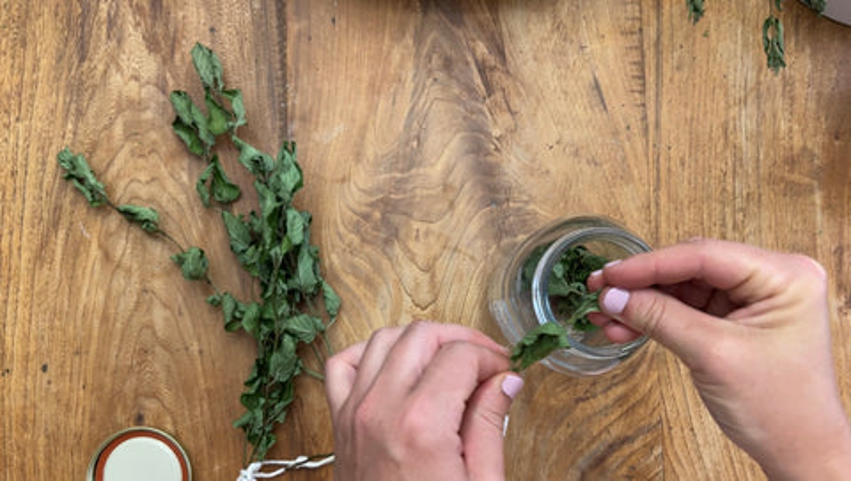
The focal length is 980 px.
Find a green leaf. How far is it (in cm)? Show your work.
Pixel: (82, 176)
Opposite edges: (61, 151), (103, 203)
Span in the image = sqrt((103 - 61)^2 + (203 - 151)^2) = 67 px
Real span ≈ 4.2 cm
Distance = focal length * real span / span in the image = 980 * 4.2 / 67 = 61.4 cm
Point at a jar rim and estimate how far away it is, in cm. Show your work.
Pixel: (550, 265)
Opposite edges: (582, 352), (584, 228)
Span in the image = sqrt((584 - 582)^2 + (352 - 228)^2) = 124 px
Real span ≈ 7.3 cm
Distance = focal length * real span / span in the image = 980 * 7.3 / 124 = 57.7 cm
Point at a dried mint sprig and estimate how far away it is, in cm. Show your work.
Pixel: (252, 244)
Opposite edges: (192, 52), (273, 442)
Span in the image = sqrt((273 - 192)^2 + (442 - 52)^2) = 398 px
Real span ≈ 24.7 cm
Distance = focal length * real span / span in the image = 980 * 24.7 / 398 = 60.8 cm
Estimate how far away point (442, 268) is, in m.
0.626
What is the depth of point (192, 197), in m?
0.624
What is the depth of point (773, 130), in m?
0.641
